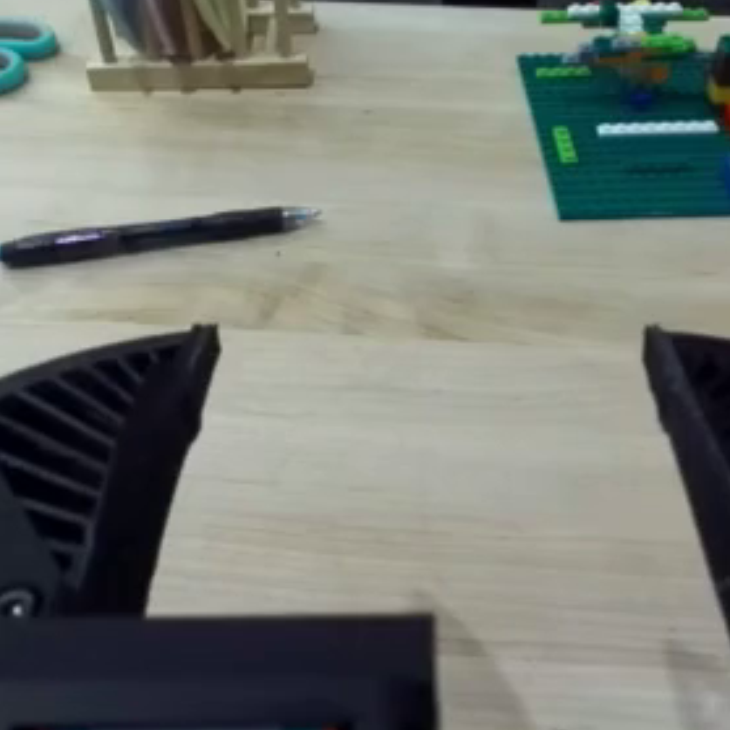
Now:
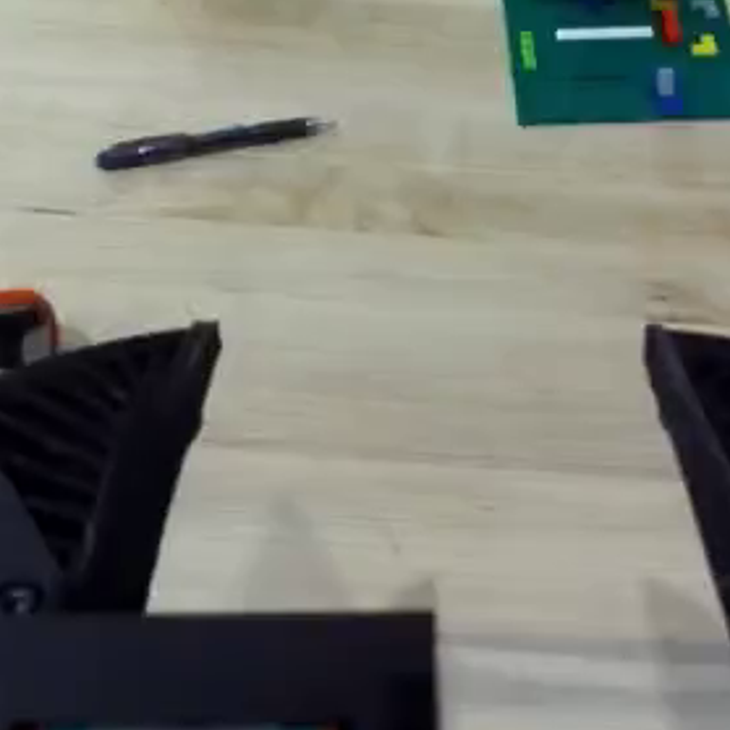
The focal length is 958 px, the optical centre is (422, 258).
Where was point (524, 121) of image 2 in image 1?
[565, 216]
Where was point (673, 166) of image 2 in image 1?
out of view
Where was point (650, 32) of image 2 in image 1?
[713, 126]
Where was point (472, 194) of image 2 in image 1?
[502, 294]
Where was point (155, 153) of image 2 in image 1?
[75, 245]
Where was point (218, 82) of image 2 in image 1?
[175, 180]
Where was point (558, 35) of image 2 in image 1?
[600, 130]
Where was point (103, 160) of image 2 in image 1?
[5, 253]
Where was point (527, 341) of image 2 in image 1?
[596, 471]
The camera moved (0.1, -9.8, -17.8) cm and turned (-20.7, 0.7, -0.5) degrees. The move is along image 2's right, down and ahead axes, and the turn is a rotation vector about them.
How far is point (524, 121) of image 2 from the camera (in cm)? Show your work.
In image 1: (565, 216)
Lens distortion: small
Corrected for the turn = (565, 216) rotated by (20.7, -0.7, 0.5) degrees = (567, -151)
Shift in y = -151 - 121 = -272 px
Pixels from centre = -151 - 258 = -409 px
Depth = (focal length × move down - pixels from centre × move ahead) / shift = (958 × (-9.8) - (-409) × (-17.8)) / (-272) = (-9388.4 - 7280.2) / (-272) = -16668.6 / (-272) = 61.3 cm
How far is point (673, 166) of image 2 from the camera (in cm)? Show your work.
In image 1: out of view, so can't triangulate
Depth ≈ 59.7 cm
